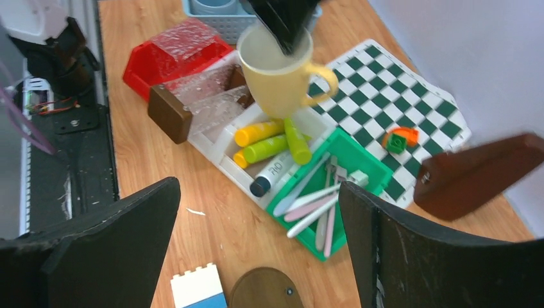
| the tubes at 260,132 camera range (m) | 0.449 |
| far object the point at 257,261 vs the point at 75,107 | point at 75,107 |
| less depth (the point at 194,122 vs the point at 485,47) | point at 194,122 |
| the point at 90,33 distance to camera (m) | 0.592 |
| the point at 353,280 distance from viewpoint (m) | 0.439 |
